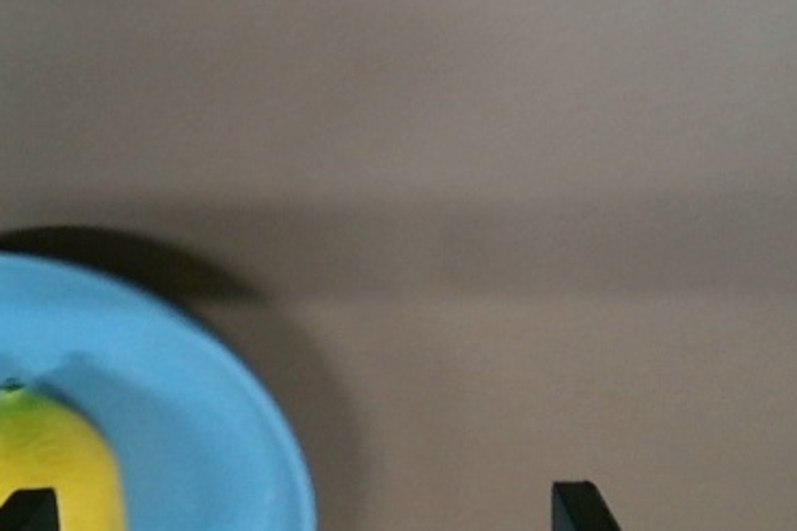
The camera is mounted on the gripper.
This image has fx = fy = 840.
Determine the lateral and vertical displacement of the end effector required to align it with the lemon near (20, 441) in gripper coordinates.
left by 9.4 centimetres, then down by 2.8 centimetres
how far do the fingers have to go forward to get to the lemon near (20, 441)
9.0 centimetres
